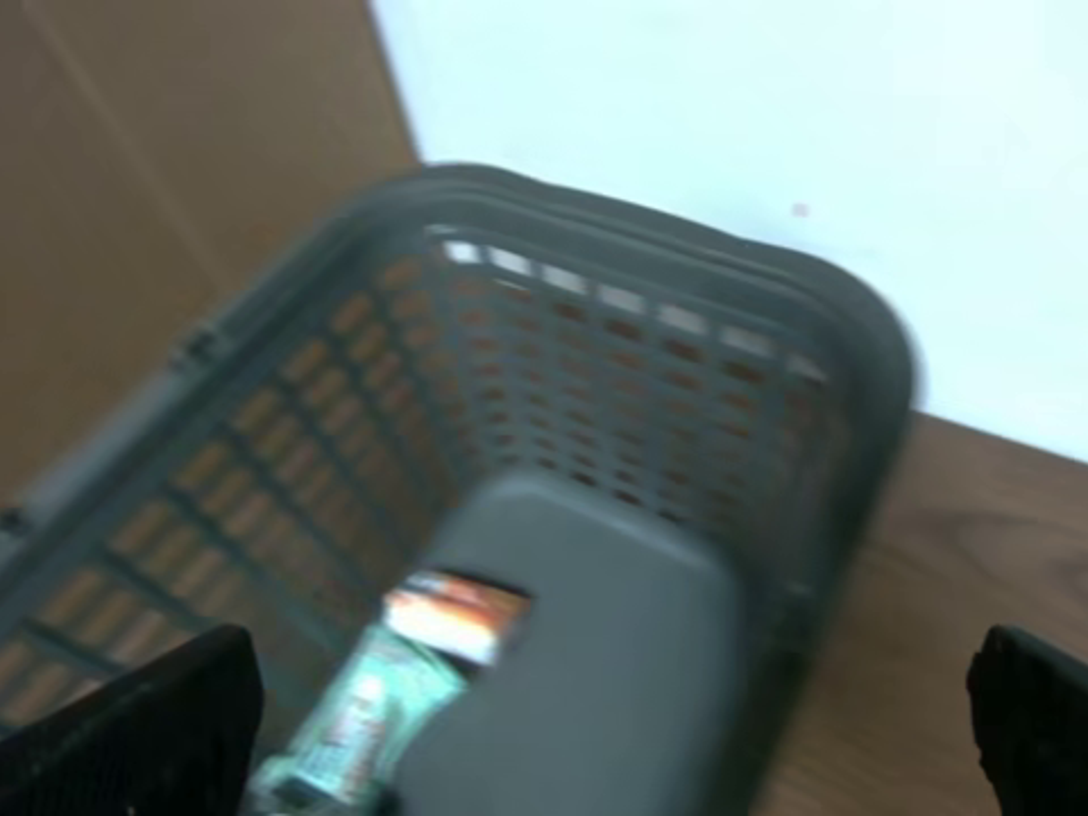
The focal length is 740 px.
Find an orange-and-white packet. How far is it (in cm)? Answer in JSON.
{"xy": [454, 617], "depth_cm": 45.5}
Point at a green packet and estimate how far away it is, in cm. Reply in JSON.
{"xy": [343, 724], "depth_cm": 43.3}
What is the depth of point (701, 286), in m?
0.358
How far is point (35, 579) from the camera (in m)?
0.290
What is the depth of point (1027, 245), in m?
0.459
